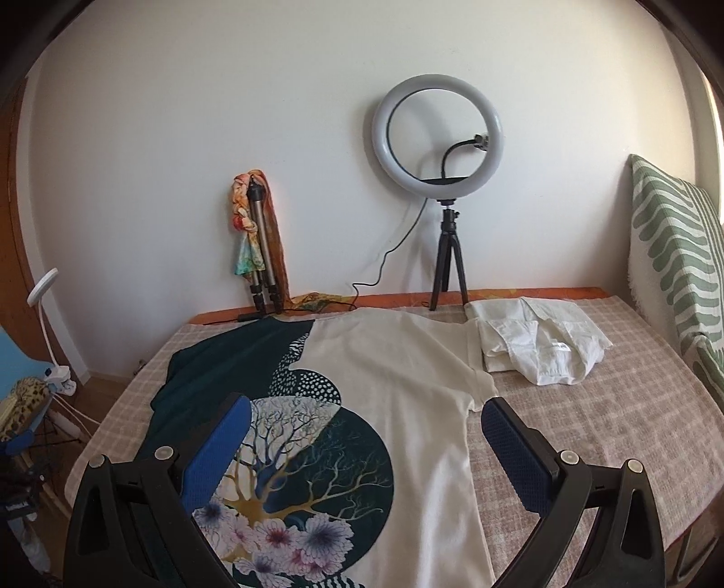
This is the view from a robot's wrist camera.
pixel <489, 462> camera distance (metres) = 0.257
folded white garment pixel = <543, 344>
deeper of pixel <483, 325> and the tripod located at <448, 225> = tripod located at <448, 225>
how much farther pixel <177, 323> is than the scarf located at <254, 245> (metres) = 0.210
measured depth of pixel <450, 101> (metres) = 0.436
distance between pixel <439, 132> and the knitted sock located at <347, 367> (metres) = Knitted sock not found.
